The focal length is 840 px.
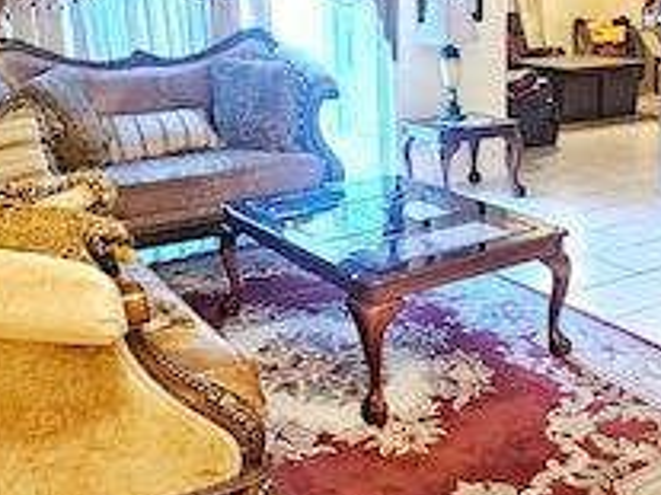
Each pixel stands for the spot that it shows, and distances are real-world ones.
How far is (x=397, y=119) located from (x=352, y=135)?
345mm

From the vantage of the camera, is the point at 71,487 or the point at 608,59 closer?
the point at 71,487

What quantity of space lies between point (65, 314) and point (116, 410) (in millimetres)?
297

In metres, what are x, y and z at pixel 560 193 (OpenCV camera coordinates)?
(1.45, -0.34, 5.07)

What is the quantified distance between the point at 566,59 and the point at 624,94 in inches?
25.4

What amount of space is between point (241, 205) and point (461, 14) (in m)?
2.21

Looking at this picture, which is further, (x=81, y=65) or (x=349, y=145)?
(x=349, y=145)

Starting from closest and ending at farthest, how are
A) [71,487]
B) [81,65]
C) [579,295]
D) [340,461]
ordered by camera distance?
[71,487], [340,461], [579,295], [81,65]

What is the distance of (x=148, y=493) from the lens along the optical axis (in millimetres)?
1781

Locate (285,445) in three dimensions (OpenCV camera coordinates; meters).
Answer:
(-0.11, 0.55, 2.45)

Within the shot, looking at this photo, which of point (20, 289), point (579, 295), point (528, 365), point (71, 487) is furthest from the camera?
point (579, 295)

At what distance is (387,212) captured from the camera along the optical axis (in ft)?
10.3

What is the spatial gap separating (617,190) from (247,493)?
3.86 metres

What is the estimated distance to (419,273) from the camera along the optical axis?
2.47 meters

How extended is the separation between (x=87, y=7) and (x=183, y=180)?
1201 millimetres

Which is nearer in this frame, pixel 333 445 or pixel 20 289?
pixel 20 289

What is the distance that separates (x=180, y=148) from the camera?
160 inches

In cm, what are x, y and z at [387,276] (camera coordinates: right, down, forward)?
(18, 8, 243)

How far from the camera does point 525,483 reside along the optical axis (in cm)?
217

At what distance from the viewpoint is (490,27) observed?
207 inches

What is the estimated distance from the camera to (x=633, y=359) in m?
2.78

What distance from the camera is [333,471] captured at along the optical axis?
231 cm

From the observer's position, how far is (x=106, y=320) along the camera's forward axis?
4.89 ft
